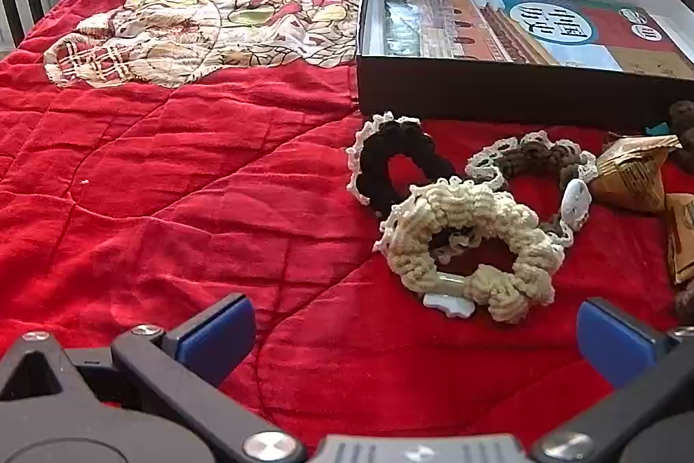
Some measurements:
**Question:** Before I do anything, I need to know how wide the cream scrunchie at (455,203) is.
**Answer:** 4.5 cm

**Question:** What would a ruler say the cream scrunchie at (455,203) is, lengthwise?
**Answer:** 7.0 cm

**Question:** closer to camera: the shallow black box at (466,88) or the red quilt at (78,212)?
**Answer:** the red quilt

